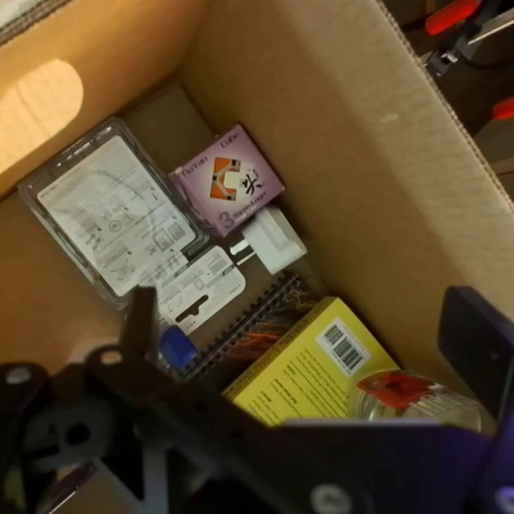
Please work out how wide the purple cube box seen at (230,178) is. In centimetres, please.

Approximately 6.5 centimeters

please estimate depth for the yellow box seen at (317,365)
In centimetres, please.

Approximately 43.0 centimeters

camera to the white plug seen at (273,240) distance pls
In centimetres, please.

Approximately 40.3 centimeters

I'd like the distance from the camera to the purple cube box seen at (230,178). In centimetres, please.

Approximately 38.9 centimeters

The blue bottle cap seen at (178,348) — depth in centimetres?

Approximately 39.5 centimeters

